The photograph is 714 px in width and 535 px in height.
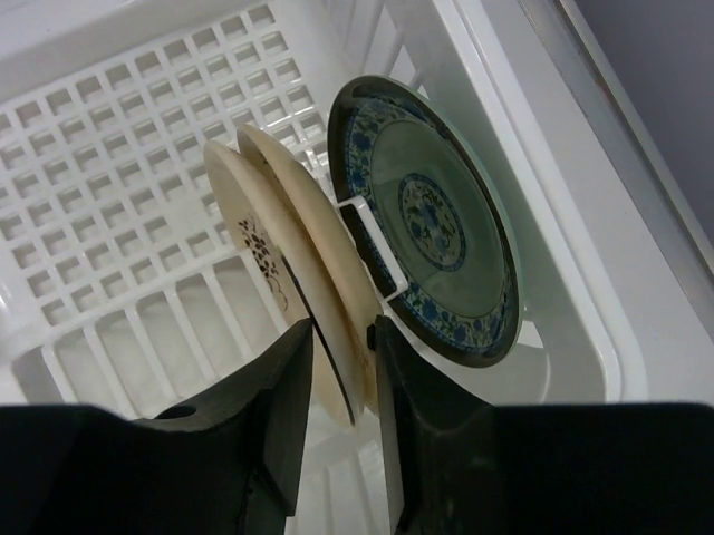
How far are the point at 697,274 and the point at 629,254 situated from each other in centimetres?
6.2

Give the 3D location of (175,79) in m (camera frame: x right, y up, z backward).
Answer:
(-0.116, 0.121, -0.276)

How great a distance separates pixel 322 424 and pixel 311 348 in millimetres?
163

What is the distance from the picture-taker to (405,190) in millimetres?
210

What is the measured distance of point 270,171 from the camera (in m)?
0.163

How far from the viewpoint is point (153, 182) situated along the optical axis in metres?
0.276

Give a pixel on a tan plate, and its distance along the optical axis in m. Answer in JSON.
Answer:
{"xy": [304, 212], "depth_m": 0.148}

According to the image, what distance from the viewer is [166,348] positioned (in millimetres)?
276

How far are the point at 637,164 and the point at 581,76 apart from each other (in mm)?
78

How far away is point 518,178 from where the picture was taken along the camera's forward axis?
158 mm

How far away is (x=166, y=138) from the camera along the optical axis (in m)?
0.276

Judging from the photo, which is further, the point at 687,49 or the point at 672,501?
the point at 687,49

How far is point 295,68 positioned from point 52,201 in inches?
6.77

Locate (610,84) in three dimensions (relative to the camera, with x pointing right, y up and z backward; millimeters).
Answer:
(189, 140, -327)

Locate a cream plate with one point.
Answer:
(248,206)

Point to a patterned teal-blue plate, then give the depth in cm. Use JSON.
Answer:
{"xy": [435, 223], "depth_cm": 20.4}

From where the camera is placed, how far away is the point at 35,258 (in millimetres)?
267

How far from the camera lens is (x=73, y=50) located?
9.92 inches

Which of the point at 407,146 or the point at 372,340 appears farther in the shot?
the point at 407,146

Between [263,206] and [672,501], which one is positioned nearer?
[672,501]
